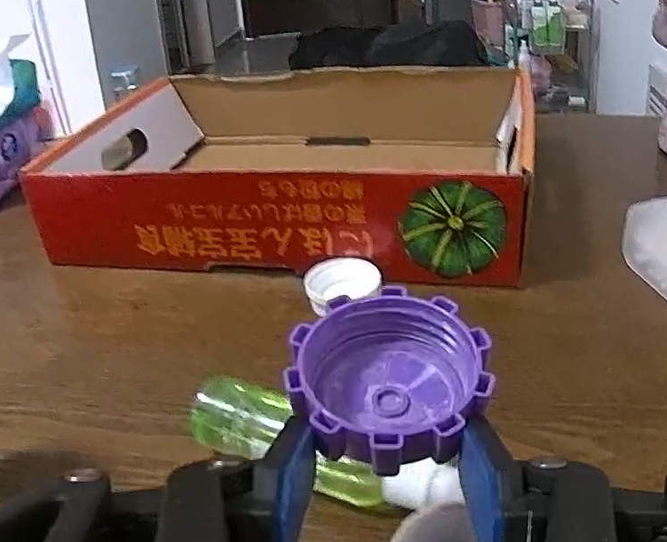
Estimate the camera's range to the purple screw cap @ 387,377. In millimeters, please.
Roughly 167mm.
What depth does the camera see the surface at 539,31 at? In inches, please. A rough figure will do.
Roughly 72in.
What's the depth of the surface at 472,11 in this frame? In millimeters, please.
Roughly 2700mm.
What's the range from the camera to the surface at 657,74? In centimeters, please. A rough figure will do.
Roughly 134cm.
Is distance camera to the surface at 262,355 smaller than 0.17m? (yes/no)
No.
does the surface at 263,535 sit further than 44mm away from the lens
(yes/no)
Yes.
